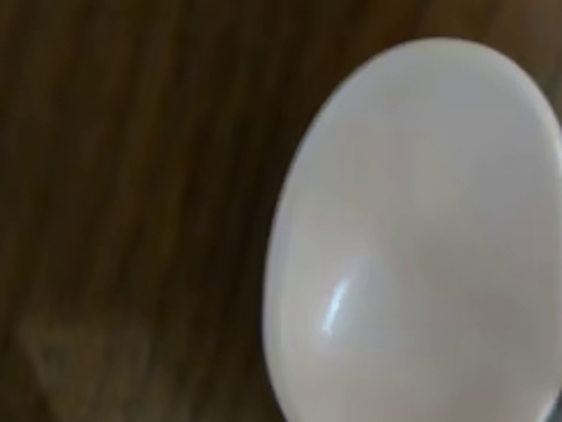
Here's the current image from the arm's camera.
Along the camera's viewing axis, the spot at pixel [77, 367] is 92 millimeters out.
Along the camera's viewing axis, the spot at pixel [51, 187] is 85 millimeters out.
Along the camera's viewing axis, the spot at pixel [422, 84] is 74 millimeters out.
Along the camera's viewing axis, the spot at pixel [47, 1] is 79 millimeters out.
